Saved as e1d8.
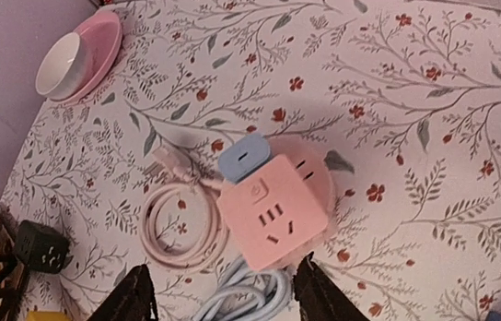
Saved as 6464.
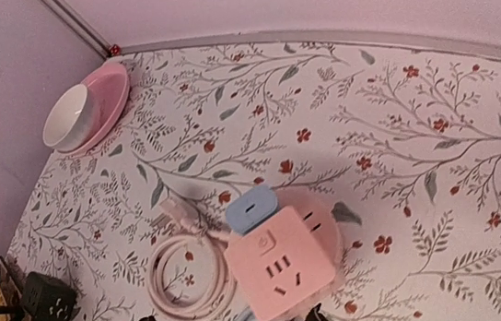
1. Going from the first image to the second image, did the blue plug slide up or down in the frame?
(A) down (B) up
A
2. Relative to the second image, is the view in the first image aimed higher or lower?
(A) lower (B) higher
A
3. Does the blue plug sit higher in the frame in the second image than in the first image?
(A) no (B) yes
A
